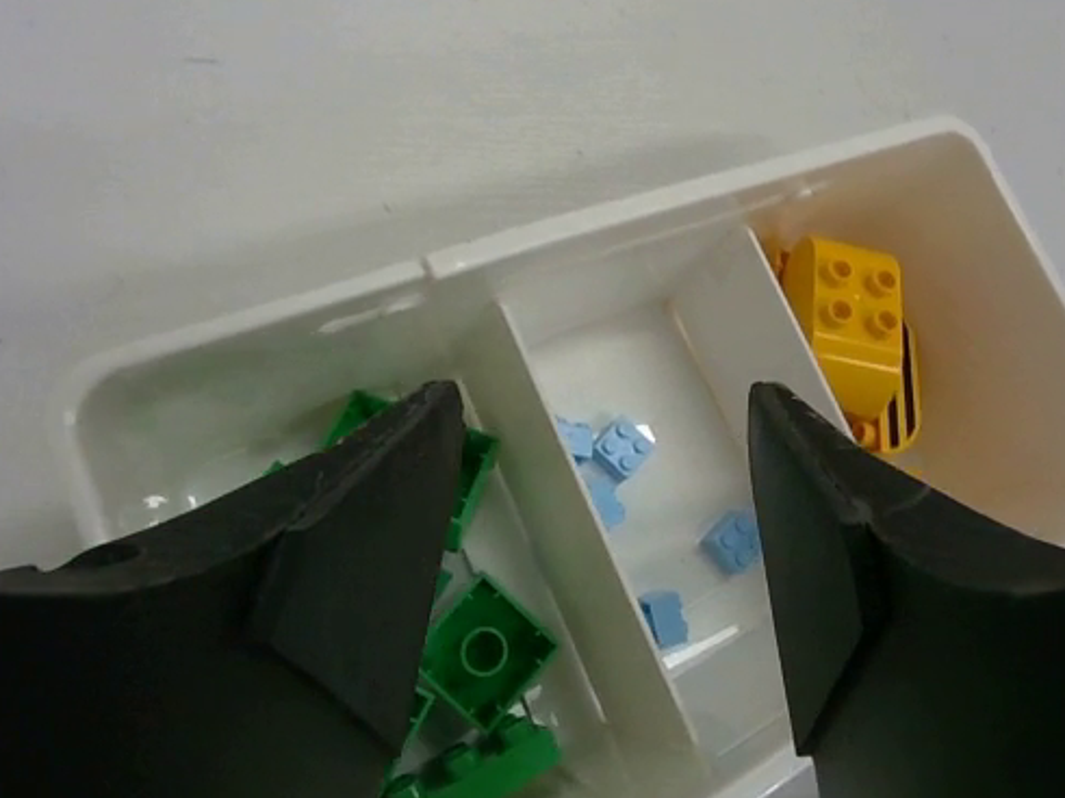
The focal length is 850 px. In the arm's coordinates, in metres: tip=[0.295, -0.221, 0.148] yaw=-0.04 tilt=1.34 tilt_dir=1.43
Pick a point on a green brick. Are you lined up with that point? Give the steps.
Green brick: pixel (486, 653)
Where the gripper would land if it went straight down: (469, 532)
Gap right in the image ≈ 0.004 m
Gap up in the image ≈ -0.037 m
Image right, in the arm's axes = (cos(yaw), sin(yaw)) = (cos(-0.04), sin(-0.04)) = (0.999, -0.040)
Image up, in the arm's axes = (-sin(yaw), cos(yaw)) = (0.040, 0.999)
Move = gap right · image right + gap up · image up = 0.004 · (0.999, -0.040) + (-0.037) · (0.040, 0.999) = (0.003, -0.037) m
Target = tip + move = (0.295, -0.221) + (0.003, -0.037) = (0.298, -0.258) m
Distance to move = √(0.003² + (-0.037)²) = 0.037 m
Lined up (within 0.02 m)? 0.037 ≥ 0.02, so no
